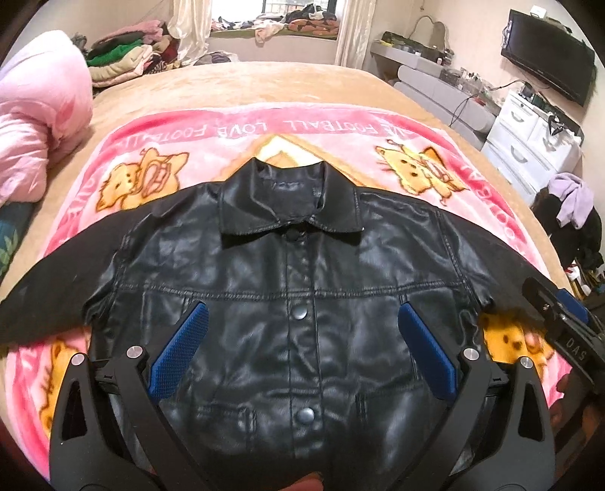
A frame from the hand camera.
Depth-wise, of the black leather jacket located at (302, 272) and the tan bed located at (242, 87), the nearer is the black leather jacket.
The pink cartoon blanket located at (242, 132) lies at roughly 469 mm from the camera.
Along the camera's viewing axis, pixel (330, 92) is 765 mm out.
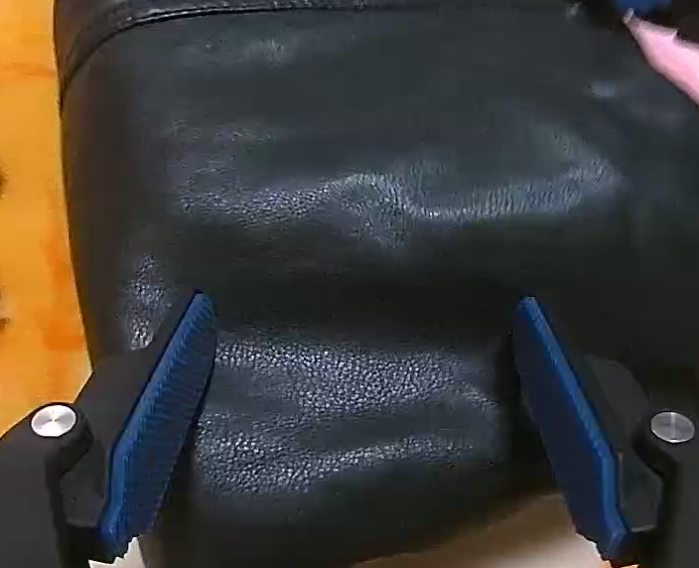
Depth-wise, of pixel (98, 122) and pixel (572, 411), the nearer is pixel (572, 411).
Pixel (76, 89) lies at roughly 150 mm from the camera.
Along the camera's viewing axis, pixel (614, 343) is 131 mm out.
